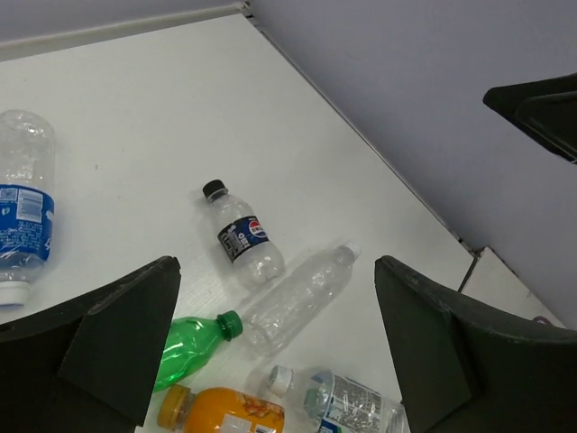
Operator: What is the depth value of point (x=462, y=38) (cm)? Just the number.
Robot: 57.0
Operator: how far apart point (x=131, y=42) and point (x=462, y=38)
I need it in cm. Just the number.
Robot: 53.9
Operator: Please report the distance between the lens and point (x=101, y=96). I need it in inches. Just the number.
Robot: 19.5
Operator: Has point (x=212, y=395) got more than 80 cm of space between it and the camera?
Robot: no
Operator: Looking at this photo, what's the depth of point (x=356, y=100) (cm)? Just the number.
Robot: 73.9
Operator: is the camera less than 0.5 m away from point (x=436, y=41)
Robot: no
